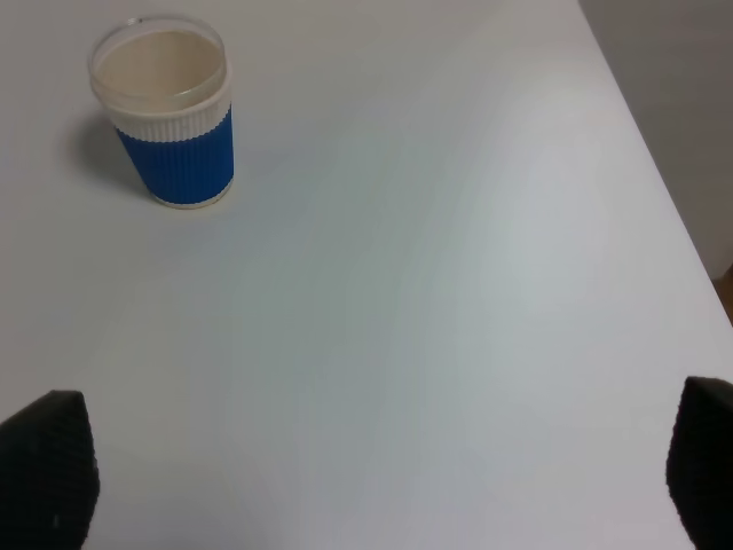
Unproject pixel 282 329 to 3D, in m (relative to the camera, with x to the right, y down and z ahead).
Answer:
(-0.049, 0.030, 0.415)

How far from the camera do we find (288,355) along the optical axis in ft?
1.327

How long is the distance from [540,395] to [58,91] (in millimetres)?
411

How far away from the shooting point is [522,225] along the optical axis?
0.472 m

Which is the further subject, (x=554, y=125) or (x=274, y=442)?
(x=554, y=125)

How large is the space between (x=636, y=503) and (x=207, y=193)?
0.315 metres

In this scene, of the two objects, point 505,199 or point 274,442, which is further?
point 505,199

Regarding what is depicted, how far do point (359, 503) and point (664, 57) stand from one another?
0.691m

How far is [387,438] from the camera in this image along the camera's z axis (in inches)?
14.85

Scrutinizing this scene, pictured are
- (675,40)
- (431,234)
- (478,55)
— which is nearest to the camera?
(431,234)

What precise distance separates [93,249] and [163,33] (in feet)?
0.462

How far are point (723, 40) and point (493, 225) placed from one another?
0.523 metres

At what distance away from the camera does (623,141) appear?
52.3 centimetres

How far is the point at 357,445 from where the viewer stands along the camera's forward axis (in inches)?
14.71

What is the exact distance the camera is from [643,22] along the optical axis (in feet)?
2.529

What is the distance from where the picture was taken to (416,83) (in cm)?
55.2

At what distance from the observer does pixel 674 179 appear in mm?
1000

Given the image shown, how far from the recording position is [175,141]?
405 millimetres

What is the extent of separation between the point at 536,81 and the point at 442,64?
0.077 meters

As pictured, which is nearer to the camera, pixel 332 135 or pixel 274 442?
pixel 274 442

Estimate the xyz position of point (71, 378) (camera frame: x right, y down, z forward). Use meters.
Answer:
(-0.164, 0.056, 0.390)

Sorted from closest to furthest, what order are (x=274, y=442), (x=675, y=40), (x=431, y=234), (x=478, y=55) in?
(x=274, y=442), (x=431, y=234), (x=478, y=55), (x=675, y=40)

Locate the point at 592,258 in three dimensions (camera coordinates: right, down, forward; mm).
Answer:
(151, -14, 457)
